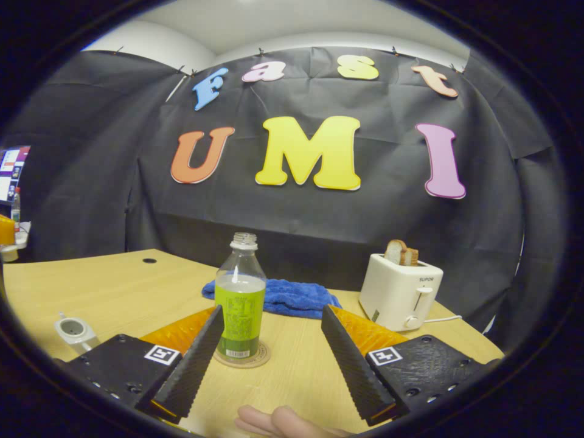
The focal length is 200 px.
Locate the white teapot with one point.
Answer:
(74, 332)

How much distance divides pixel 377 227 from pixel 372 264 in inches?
5.49

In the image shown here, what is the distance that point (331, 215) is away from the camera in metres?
0.582

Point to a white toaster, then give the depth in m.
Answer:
[399,292], 0.304 m

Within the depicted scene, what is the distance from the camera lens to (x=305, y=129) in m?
0.640

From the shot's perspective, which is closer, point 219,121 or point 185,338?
point 185,338

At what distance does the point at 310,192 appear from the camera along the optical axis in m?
0.609

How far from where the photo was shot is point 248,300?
0.643ft

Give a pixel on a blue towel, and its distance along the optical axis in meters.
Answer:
[289, 295], 0.431 meters

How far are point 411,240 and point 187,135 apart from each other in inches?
43.15

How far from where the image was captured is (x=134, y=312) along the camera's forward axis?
0.803 feet

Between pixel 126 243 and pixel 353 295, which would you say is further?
pixel 126 243

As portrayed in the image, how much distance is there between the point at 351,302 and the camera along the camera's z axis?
19.09 inches

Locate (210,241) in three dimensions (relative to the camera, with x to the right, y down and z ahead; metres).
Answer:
(-0.308, 0.098, 0.695)

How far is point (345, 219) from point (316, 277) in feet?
0.733

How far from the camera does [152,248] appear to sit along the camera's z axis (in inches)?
31.44

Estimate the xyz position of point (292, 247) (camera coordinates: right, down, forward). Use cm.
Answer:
(0.2, 10.0, 60.7)

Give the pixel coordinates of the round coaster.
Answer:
(256,359)

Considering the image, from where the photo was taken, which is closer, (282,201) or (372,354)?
(372,354)

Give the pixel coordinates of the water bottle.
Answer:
(239,303)

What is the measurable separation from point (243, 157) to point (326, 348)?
72.2 centimetres

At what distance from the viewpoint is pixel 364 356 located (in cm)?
6.9
